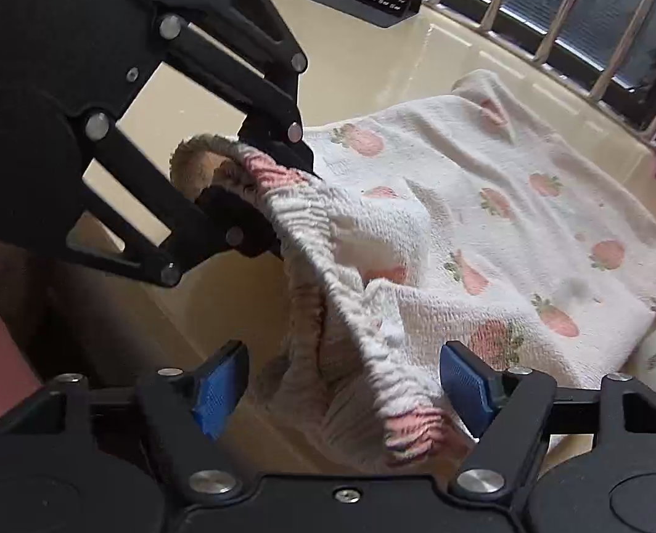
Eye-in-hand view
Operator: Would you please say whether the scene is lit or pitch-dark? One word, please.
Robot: Lit
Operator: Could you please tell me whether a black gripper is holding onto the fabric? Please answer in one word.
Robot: Yes
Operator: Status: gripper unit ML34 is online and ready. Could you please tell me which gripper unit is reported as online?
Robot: Unit ML34
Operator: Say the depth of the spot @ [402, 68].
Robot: Around 51.9 centimeters.
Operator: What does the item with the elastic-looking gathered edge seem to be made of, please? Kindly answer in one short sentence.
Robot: It seems to be made of soft, knitted fabric.
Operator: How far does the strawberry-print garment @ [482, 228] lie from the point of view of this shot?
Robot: 32.2 centimeters, roughly.
